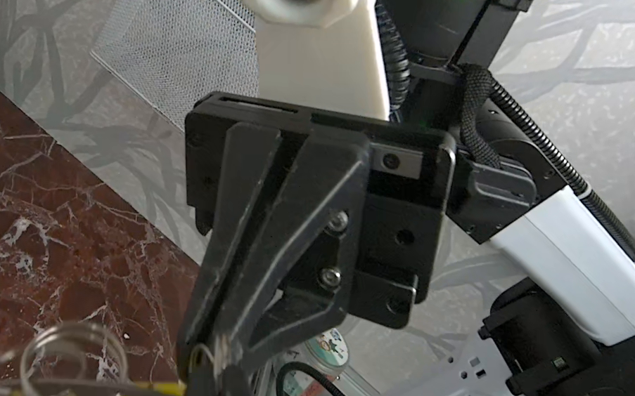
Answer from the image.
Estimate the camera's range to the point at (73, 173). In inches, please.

27.7 inches from the camera.

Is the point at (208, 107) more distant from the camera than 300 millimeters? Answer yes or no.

no

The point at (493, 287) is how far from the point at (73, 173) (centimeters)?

About 67.1 centimeters, straight-line.

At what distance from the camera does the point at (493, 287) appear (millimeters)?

It's roughly 815 millimeters from the lens.

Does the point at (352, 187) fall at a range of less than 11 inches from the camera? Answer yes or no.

yes

